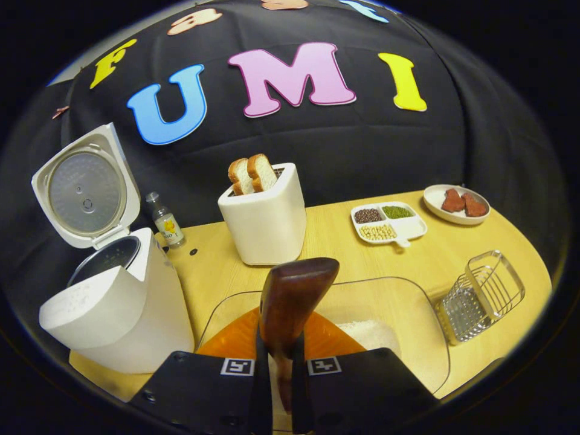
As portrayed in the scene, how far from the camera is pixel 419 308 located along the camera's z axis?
205 mm

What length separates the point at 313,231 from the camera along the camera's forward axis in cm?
45.5

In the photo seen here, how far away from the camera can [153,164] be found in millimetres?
539

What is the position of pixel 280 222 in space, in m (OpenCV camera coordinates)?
(-0.015, 0.008, 0.315)

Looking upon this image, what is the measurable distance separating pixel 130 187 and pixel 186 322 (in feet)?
0.926

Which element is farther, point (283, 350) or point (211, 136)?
point (211, 136)

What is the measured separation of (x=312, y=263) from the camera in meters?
0.074

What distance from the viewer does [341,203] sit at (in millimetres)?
551

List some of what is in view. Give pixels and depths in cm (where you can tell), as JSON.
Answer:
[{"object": "clear rice container", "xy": [410, 302]}, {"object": "wooden spoon", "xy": [289, 302], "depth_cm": 7.1}]

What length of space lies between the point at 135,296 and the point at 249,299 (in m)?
0.204

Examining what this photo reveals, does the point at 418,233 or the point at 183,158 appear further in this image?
the point at 183,158

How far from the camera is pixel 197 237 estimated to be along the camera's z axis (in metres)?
0.546

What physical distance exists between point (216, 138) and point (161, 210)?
29.8 centimetres

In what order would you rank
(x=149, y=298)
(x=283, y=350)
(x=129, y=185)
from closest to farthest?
(x=283, y=350) → (x=149, y=298) → (x=129, y=185)

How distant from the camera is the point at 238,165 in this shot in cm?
32.6

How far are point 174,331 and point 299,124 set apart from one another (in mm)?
620

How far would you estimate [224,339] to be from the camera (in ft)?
0.268

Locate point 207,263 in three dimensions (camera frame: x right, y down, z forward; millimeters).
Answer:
(-193, 123, 417)
